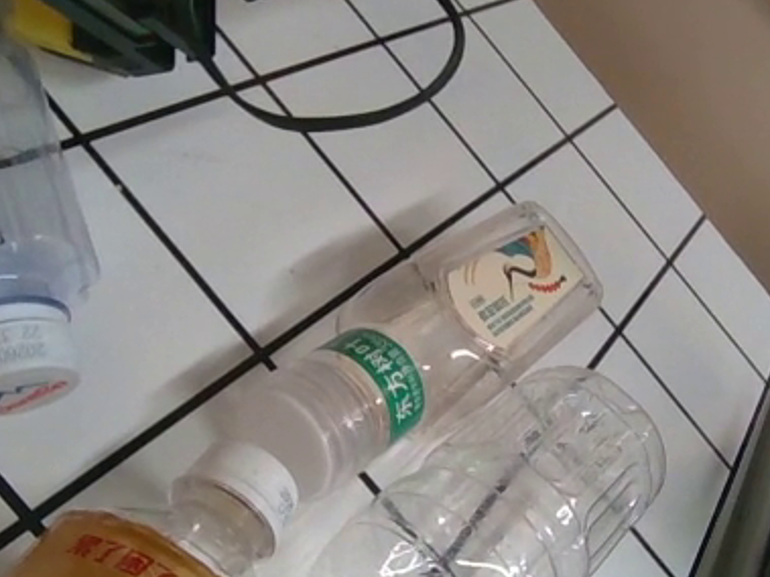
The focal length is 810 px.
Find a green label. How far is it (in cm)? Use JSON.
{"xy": [370, 348], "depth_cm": 25.3}
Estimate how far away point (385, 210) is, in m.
0.364
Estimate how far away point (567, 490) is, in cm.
25.4
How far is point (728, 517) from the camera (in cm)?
41.0
